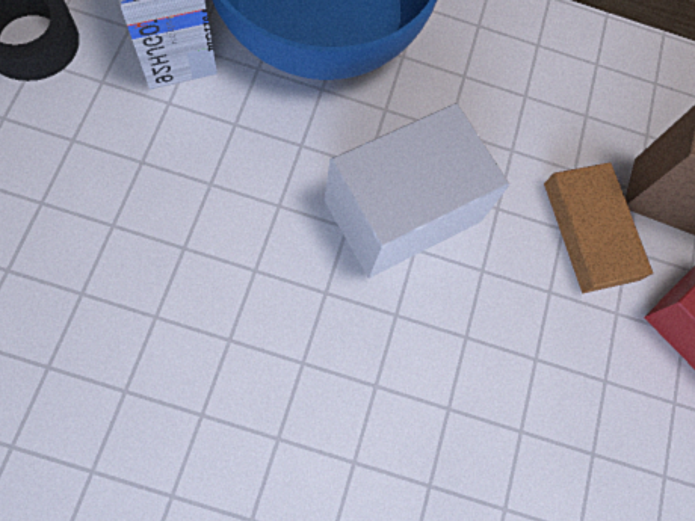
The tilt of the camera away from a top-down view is 19 degrees.
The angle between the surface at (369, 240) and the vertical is 1 degree.
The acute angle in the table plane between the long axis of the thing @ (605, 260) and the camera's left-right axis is 76 degrees.
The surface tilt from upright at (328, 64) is 6 degrees.
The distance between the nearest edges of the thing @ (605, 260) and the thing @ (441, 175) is 41 mm.
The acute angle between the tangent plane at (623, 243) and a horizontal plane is 0 degrees.
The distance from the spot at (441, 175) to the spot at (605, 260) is 99 mm.
